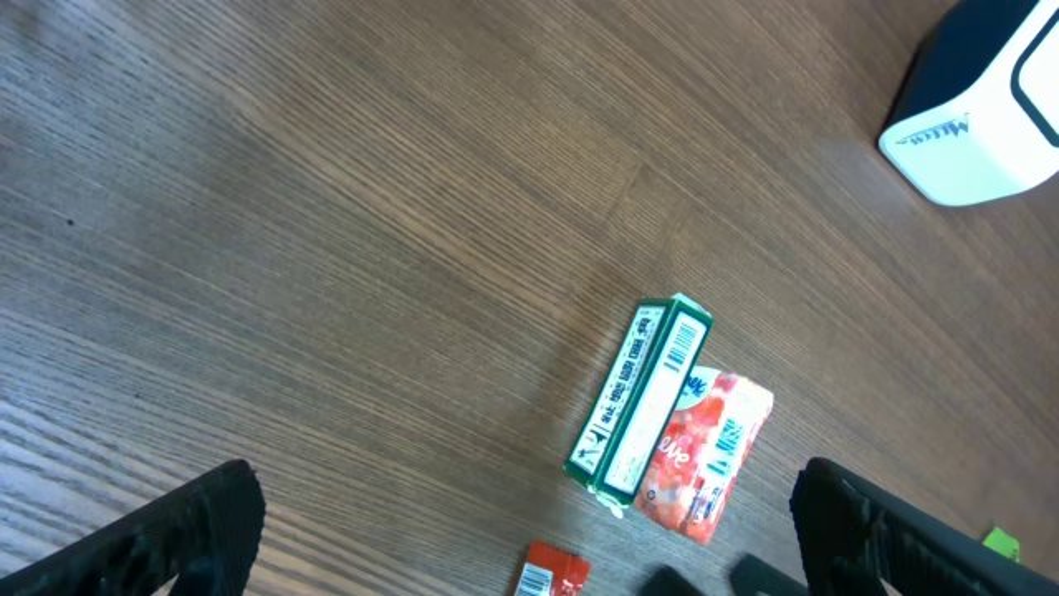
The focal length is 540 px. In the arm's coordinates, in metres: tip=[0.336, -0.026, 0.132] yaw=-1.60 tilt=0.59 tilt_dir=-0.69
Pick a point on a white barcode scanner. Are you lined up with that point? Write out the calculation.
White barcode scanner: at (968, 141)
Where the gripper would land: (398, 376)
Error right in the image ~ 0.315 m
Error up in the image ~ 0.127 m
Image right, in the arm's axes = (cos(yaw), sin(yaw)) = (cos(-1.60), sin(-1.60)) = (-0.029, -1.000)
Image up, in the arm's axes = (-sin(yaw), cos(yaw)) = (1.000, -0.029)
Move = error right * image right + error up * image up = 0.315 * (-0.029, -1.000) + 0.127 * (1.000, -0.029) = (0.118, -0.319) m
Target = tip + move = (0.336, -0.026) + (0.118, -0.319) = (0.454, -0.345) m
Length of the move = sqrt(0.118**2 + (-0.319)**2) = 0.340 m
Lined up (within 0.02 m)? 0.340 >= 0.02, so no
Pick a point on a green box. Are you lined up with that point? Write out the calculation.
Green box: at (670, 323)
Where the gripper would land: (398, 376)
Error right in the image ~ 0.116 m
Error up in the image ~ 0.023 m
Image right, in the arm's axes = (cos(yaw), sin(yaw)) = (cos(-1.60), sin(-1.60)) = (-0.029, -1.000)
Image up, in the arm's axes = (-sin(yaw), cos(yaw)) = (1.000, -0.029)
Move = error right * image right + error up * image up = 0.116 * (-0.029, -1.000) + 0.023 * (1.000, -0.029) = (0.020, -0.117) m
Target = tip + move = (0.336, -0.026) + (0.020, -0.117) = (0.356, -0.143) m
Length of the move = sqrt(0.020**2 + (-0.117)**2) = 0.119 m
Lined up (within 0.02 m)? 0.119 >= 0.02, so no
